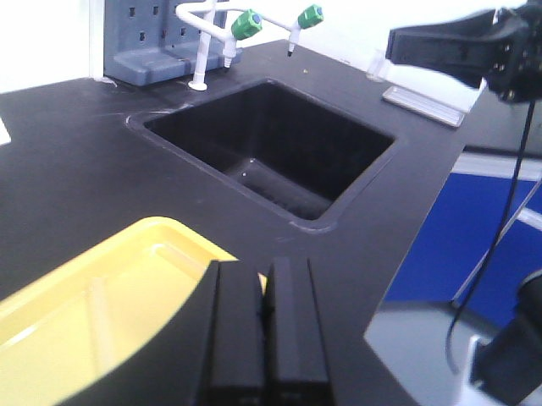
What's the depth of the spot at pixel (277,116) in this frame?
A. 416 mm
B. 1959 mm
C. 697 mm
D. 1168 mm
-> D.
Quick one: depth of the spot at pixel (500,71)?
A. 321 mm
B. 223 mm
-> A.
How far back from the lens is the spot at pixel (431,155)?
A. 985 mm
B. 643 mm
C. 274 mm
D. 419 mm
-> A.
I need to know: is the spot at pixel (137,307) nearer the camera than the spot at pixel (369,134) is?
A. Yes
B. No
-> A.
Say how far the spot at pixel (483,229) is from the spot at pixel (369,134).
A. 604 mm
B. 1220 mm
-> A.
